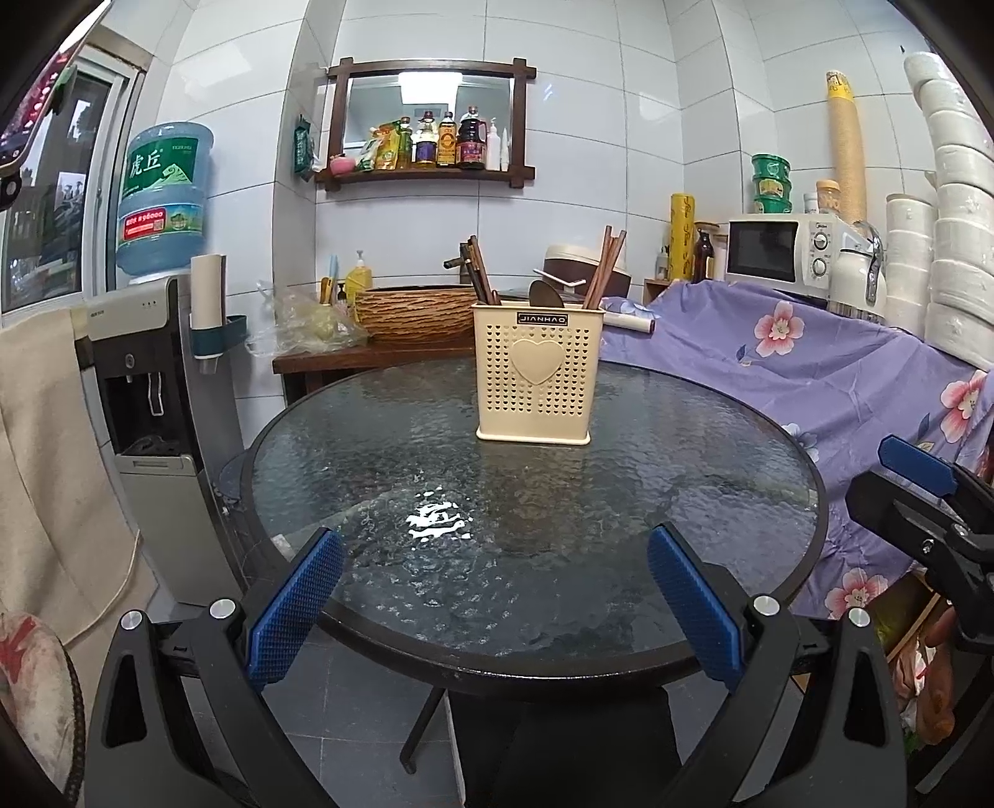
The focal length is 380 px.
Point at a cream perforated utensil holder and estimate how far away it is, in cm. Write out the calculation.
Pixel: (536, 373)
Endpoints: (531, 441), (538, 308)
Span in pixels = √((538 − 531)² + (441 − 308)²) = 133 px
True span ≈ 15.4 cm
Depth = focal length × true span ÷ span in pixels = 380 × 15.4 ÷ 133 = 44.0 cm
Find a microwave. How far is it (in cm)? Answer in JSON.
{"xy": [779, 255], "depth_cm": 82.3}
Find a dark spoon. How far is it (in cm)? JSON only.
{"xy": [547, 294], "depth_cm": 41.7}
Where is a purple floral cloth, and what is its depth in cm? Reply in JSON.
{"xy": [809, 368], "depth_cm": 66.3}
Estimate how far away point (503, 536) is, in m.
0.292
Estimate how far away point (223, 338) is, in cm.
70.1
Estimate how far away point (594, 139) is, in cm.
118.6
